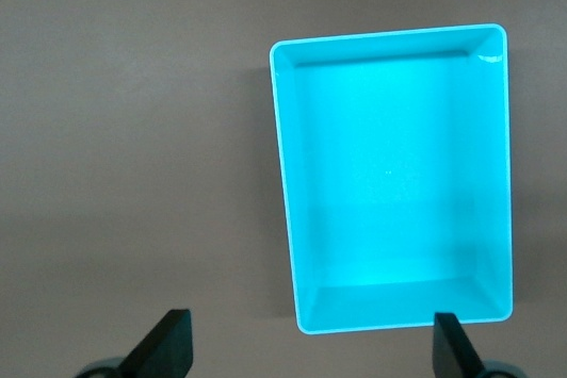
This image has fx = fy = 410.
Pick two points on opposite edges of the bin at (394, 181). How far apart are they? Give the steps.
Physical size ≈ 29.4 cm
Edge pixels: (387, 32), (408, 326)
Size in pixels = √((408 − 387)² + (326 − 32)²) = 295 px
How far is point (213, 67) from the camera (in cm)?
46.9
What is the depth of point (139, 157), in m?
0.49
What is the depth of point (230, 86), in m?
0.47
